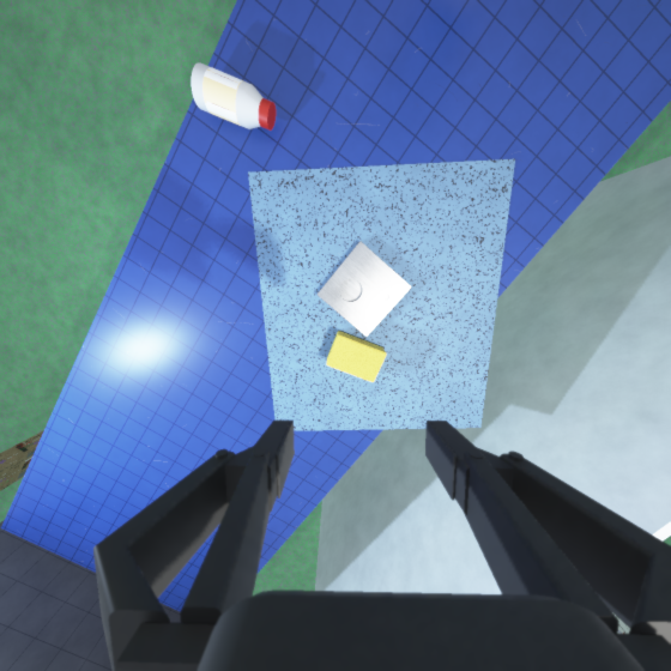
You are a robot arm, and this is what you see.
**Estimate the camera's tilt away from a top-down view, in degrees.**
about 14 degrees

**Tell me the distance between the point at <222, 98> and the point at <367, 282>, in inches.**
about 12.0 in

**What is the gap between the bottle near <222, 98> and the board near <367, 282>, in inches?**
about 7.7 in

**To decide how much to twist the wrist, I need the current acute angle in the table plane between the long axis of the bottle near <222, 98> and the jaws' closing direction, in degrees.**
about 21 degrees

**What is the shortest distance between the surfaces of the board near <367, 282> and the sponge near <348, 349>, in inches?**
about 0.3 in

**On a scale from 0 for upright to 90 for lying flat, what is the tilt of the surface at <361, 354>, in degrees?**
about 90 degrees

